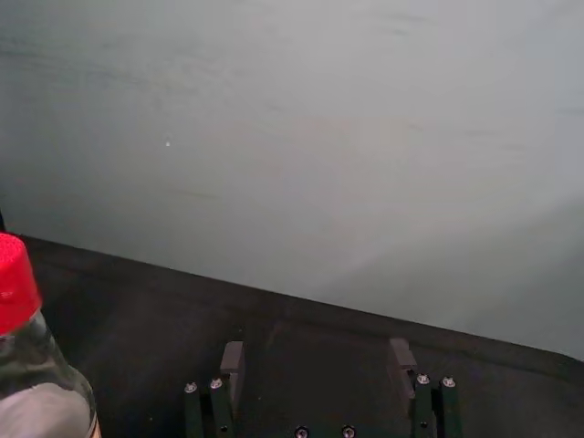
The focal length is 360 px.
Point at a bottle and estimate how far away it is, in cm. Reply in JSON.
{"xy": [47, 401], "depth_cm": 12.6}
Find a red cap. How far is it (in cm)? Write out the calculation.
Pixel: (19, 294)
Opposite edges: (20, 240), (20, 326)
Size in the image = 326 - 240 = 86 px
Physical size ~ 2.8 cm
Distance = focal length * physical size / size in the image = 360 * 2.8 / 86 = 11.7 cm
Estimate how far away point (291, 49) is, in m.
0.540
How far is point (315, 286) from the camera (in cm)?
72.6
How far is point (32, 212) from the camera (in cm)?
77.6
